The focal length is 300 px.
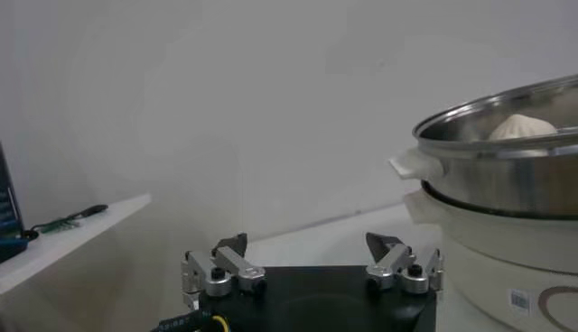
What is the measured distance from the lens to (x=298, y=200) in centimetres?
73.3

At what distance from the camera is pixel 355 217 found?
0.713m

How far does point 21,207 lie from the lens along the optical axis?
773mm

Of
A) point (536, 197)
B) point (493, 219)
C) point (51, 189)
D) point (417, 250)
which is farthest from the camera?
point (51, 189)

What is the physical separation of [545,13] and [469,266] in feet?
1.933

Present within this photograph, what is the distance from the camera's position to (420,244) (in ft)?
1.752

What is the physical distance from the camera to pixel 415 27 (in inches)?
24.36

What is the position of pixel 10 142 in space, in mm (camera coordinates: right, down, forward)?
(-699, -64, 730)

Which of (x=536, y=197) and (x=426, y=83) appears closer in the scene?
(x=536, y=197)

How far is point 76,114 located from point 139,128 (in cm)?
15.7

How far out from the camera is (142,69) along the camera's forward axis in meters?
0.672

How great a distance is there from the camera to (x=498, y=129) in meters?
0.388

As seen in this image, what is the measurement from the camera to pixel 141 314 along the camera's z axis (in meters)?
0.851

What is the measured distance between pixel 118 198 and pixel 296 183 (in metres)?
0.458

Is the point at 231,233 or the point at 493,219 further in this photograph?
the point at 231,233

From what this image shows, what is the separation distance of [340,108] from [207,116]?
30.7 centimetres

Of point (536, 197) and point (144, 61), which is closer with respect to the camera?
point (536, 197)

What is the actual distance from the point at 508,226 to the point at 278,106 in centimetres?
50.8

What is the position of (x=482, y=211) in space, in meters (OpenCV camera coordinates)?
(0.181, 0.040, 0.279)

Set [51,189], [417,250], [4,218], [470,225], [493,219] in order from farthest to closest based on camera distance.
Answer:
[51,189] → [4,218] → [417,250] → [470,225] → [493,219]

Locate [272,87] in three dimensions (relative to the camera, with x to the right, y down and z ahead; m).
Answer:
(-0.044, -0.182, 0.668)

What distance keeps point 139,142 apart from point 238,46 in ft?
1.093

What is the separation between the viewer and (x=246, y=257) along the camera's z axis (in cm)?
68.4
